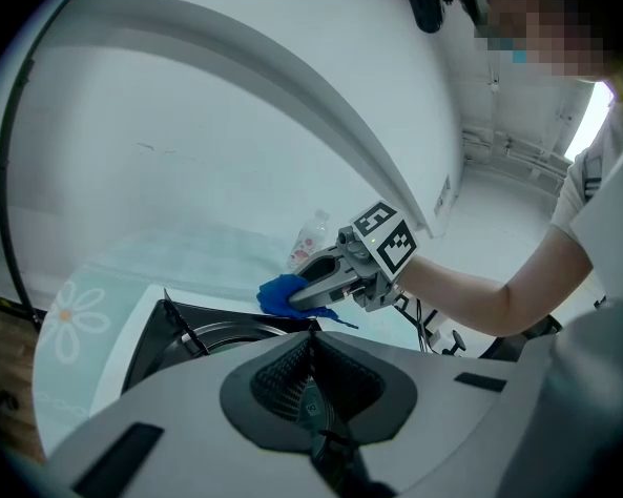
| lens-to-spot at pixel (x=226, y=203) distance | 63 centimetres. |
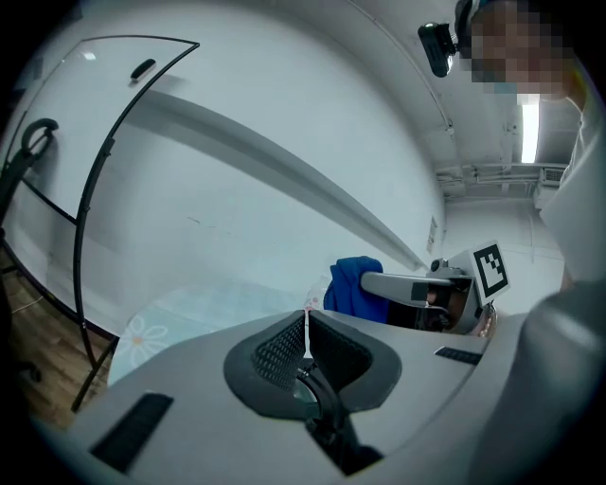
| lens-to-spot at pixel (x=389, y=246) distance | 141 centimetres. |
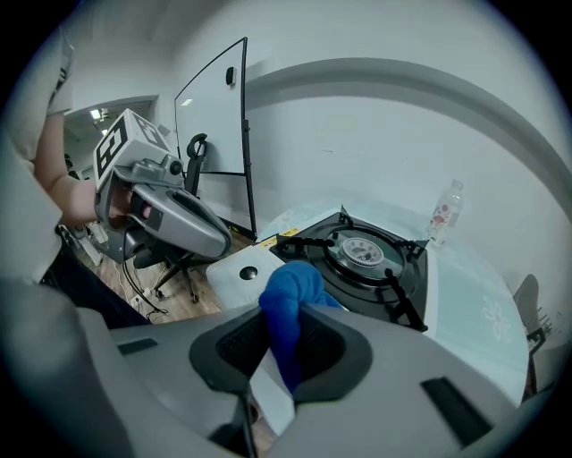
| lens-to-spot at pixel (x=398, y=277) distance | 14 centimetres. |
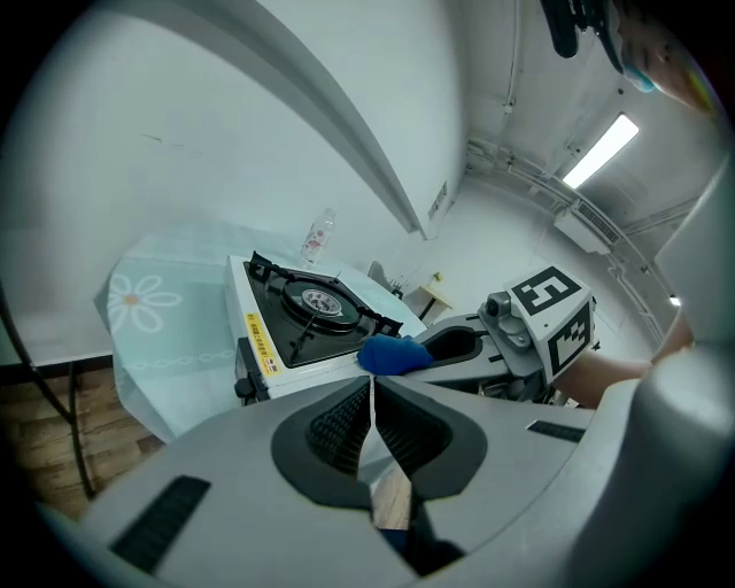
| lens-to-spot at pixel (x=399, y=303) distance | 82 centimetres. |
